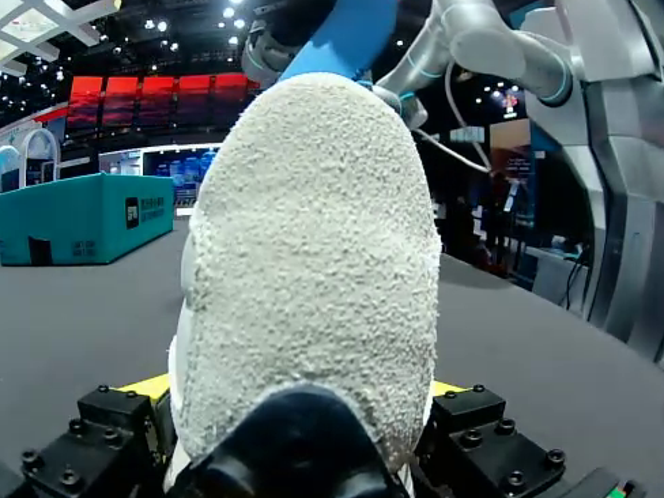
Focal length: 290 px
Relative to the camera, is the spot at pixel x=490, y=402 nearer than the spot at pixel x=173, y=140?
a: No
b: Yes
b
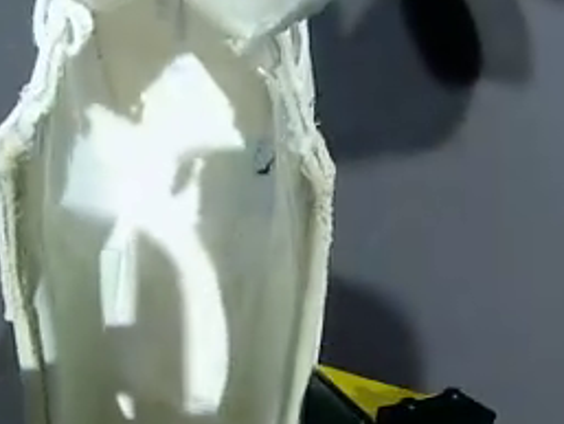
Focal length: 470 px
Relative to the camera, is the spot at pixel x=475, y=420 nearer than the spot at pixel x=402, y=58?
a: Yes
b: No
a
